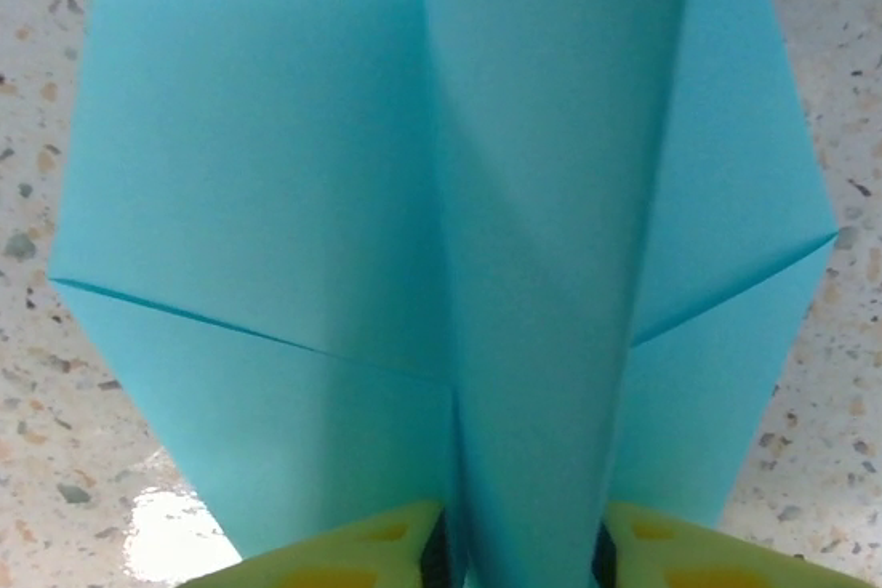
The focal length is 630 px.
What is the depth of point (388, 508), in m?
0.09
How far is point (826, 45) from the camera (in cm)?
8.4
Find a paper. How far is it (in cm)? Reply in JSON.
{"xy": [447, 210], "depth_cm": 8.1}
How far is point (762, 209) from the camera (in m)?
0.09
